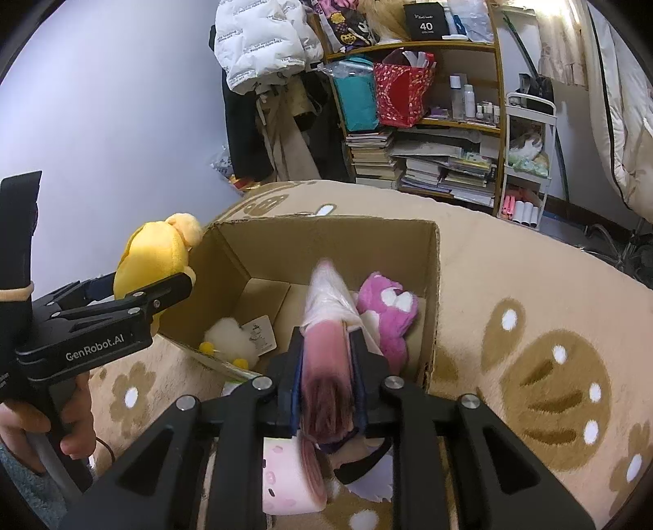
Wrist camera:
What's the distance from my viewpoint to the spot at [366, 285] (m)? It's roughly 0.236 m from the lens.
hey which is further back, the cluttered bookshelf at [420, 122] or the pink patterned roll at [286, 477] My answer is the cluttered bookshelf.
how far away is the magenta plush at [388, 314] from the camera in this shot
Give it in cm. That's 20.7 cm.
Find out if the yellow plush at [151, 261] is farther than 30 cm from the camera no
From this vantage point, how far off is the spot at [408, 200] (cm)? Close to 42.7 cm.
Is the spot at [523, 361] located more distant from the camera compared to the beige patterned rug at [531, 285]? no
